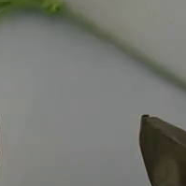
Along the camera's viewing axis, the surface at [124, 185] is 20.0 cm out.
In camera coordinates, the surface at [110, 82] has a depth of 22.5 cm.
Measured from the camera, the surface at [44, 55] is 23.8 cm away.
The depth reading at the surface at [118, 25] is 24.1 cm.
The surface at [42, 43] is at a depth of 24.2 cm.
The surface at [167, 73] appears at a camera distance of 22.3 cm.
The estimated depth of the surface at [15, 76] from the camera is 23.5 cm.
